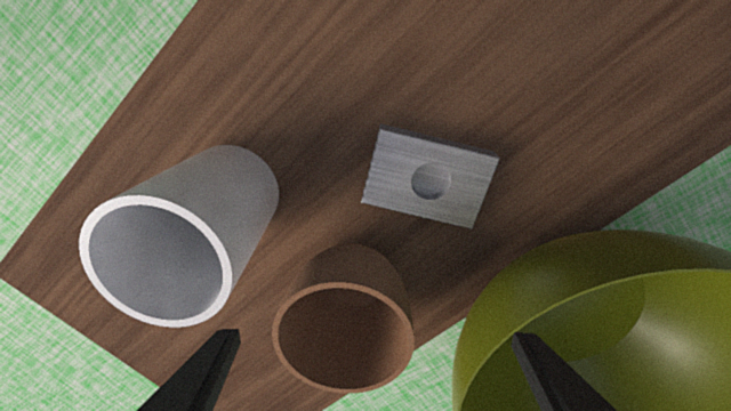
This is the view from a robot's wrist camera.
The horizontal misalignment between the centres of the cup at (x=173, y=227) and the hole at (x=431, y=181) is 11.2 cm.
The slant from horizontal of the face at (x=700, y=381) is 61 degrees.
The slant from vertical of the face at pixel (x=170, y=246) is 2 degrees.
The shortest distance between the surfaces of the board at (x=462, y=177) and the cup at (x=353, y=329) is 2.5 cm.
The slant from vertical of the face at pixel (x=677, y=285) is 40 degrees.
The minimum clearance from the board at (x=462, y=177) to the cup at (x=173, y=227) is 4.8 cm.
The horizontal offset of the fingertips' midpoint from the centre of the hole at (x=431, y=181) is 2.9 cm.
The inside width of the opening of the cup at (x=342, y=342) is 6.4 cm.
